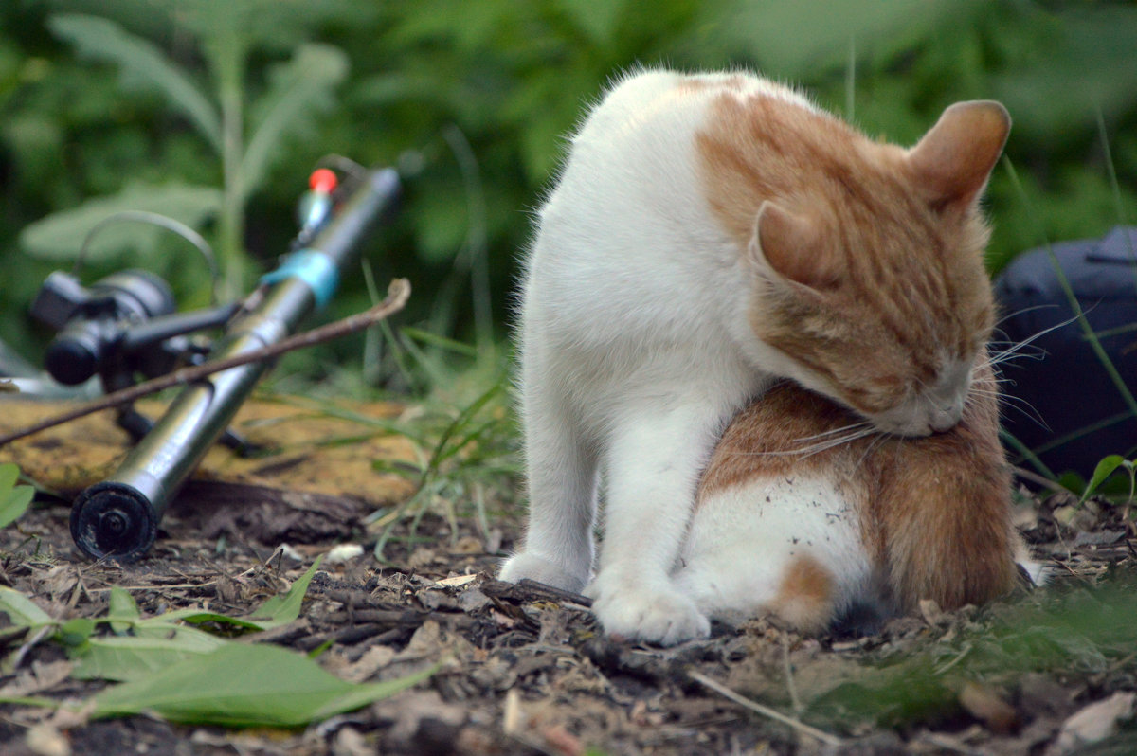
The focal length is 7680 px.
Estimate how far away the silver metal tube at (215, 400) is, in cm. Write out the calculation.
Opposite edges: (386, 168), (87, 556)
Physical size ~ 20.4 cm
Size in pixels = sqrt((386 - 87)**2 + (556 - 168)**2) = 490 px
Depth = focal length * physical size / size in pixels = 7680 * 20.4 / 490 = 319.7 cm
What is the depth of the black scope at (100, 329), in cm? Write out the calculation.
Opposite edges: (30, 309), (175, 309)
Physical size ~ 6.2 cm
Size in pixels = 175 - 30 = 145 px
Depth = focal length * physical size / size in pixels = 7680 * 6.2 / 145 = 328.4 cm
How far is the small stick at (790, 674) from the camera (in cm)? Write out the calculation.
Opposite edges: (782, 634), (798, 714)
Physical size ~ 3.2 cm
Size in pixels = sqrt((798 - 782)**2 + (714 - 634)**2) = 82 px
Depth = focal length * physical size / size in pixels = 7680 * 3.2 / 82 = 299.7 cm
